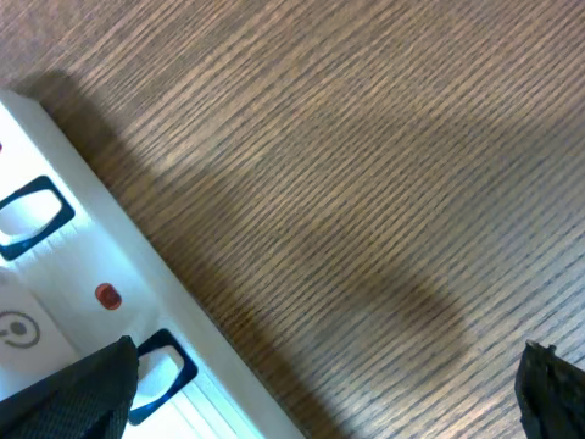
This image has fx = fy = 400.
[INFO] the spot at pixel [451, 242] depth: 11.1 centimeters.
[INFO] distance the spot at pixel [451, 242] to the spot at pixel [560, 296]: 3.4 centimeters.
[INFO] which farther the spot at pixel [541, 378] vs the spot at pixel [284, 95]: The spot at pixel [284, 95].
